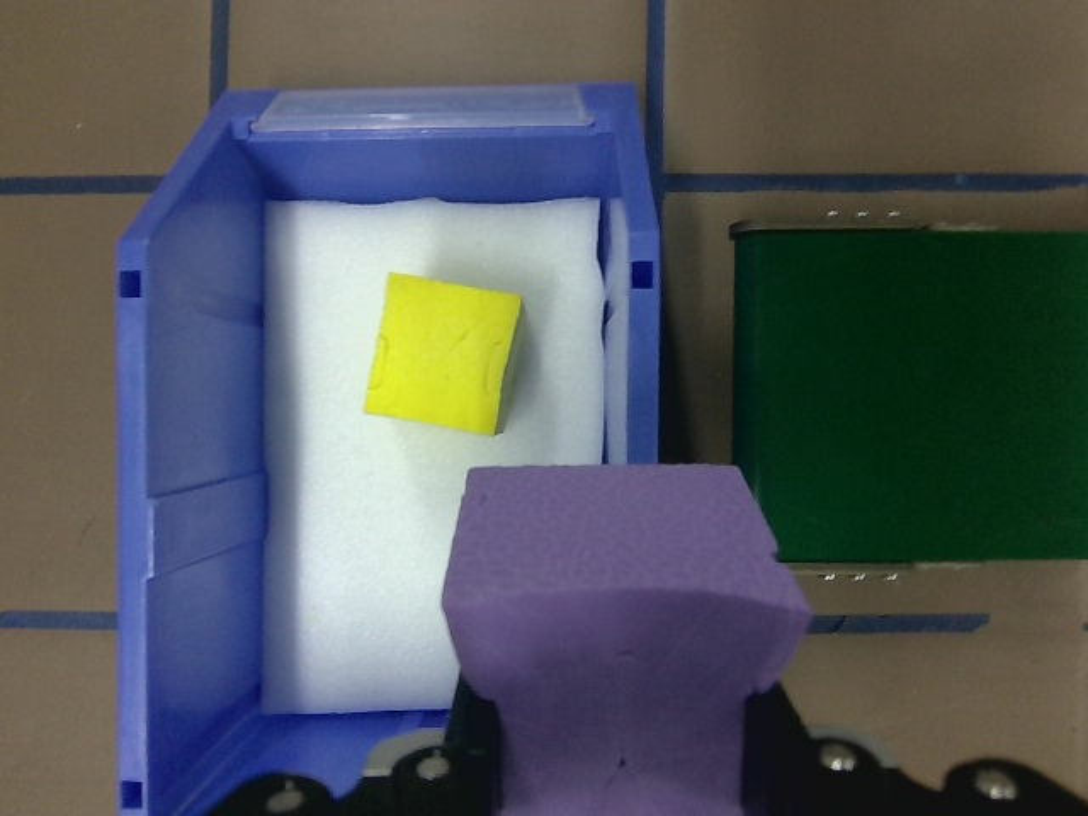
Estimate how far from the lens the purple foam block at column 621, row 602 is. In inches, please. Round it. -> 5
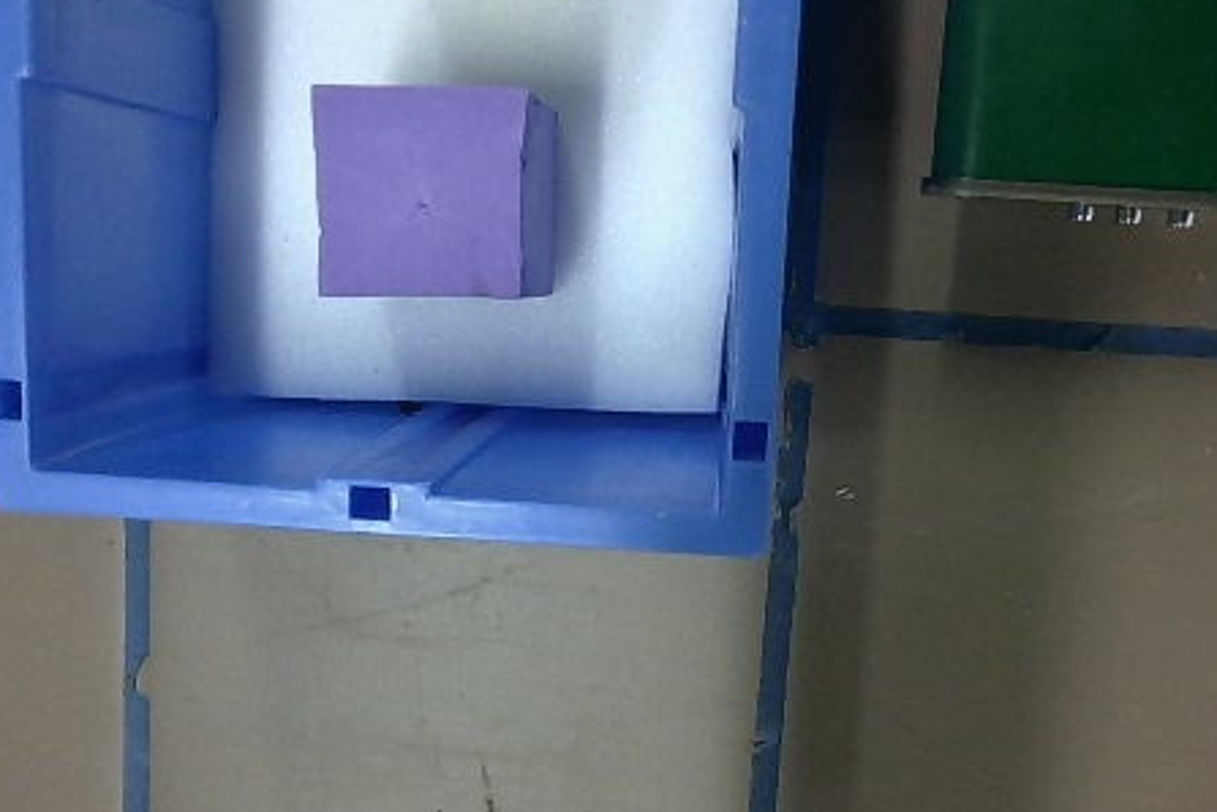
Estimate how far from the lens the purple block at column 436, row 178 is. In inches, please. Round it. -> 14
